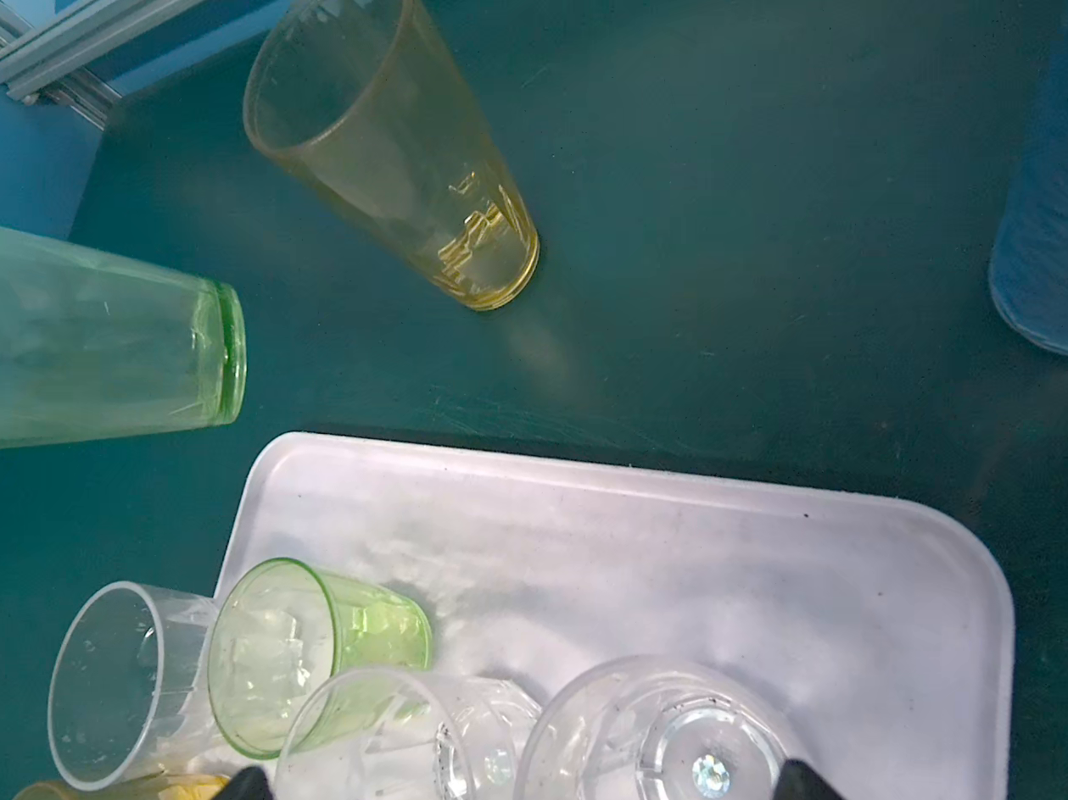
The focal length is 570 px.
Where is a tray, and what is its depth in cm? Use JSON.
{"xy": [843, 598], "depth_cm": 21.4}
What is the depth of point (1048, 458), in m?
0.198
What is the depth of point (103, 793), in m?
0.256
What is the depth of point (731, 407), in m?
0.252
